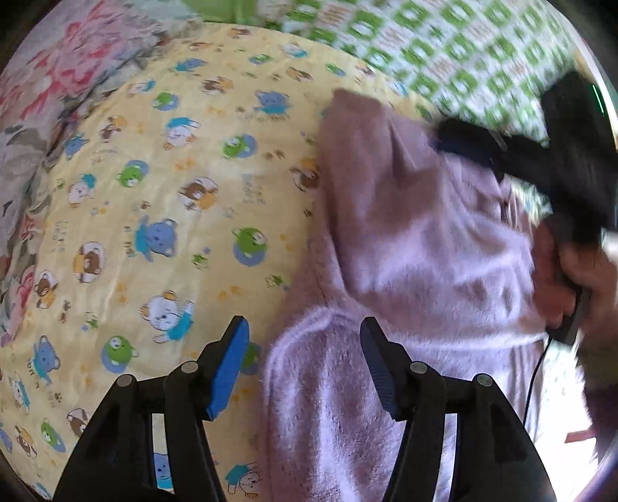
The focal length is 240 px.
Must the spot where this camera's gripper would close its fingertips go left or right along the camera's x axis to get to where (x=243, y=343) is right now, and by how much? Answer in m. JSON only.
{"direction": "left", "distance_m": 0.027}

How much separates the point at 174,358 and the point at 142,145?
153 mm

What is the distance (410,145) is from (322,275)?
0.158m

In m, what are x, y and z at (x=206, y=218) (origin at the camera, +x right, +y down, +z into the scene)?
(-0.059, -0.025, 0.135)

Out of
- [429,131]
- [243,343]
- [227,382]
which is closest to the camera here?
[227,382]

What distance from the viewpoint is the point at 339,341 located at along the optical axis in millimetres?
133

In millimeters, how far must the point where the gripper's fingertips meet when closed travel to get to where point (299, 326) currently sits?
4

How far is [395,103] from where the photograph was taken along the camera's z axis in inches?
8.33

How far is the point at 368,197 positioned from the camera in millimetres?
165

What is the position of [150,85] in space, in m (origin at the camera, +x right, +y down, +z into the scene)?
(-0.151, -0.171, 0.147)

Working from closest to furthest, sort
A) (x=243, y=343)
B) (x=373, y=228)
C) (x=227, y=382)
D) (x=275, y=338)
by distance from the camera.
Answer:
(x=227, y=382), (x=243, y=343), (x=275, y=338), (x=373, y=228)

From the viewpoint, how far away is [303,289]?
14.0 cm

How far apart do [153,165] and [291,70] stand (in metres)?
0.159

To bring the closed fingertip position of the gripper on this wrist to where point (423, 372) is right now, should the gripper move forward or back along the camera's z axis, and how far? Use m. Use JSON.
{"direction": "back", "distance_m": 0.061}

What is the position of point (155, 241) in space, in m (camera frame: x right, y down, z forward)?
(-0.089, -0.011, 0.122)

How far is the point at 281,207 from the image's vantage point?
0.152 metres

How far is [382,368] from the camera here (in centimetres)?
8.1

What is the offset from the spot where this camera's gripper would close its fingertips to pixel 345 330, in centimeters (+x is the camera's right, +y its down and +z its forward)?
(2.4, 0.6, 0.4)

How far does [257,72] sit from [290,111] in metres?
0.062

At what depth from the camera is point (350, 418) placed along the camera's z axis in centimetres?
11.9

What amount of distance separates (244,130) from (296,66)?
102 millimetres

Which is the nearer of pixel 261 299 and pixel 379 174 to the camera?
pixel 261 299

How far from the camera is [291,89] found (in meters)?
0.177

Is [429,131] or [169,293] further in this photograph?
[429,131]

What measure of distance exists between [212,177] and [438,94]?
0.295 metres

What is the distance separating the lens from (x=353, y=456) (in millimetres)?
109

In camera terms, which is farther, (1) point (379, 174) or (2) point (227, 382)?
(1) point (379, 174)
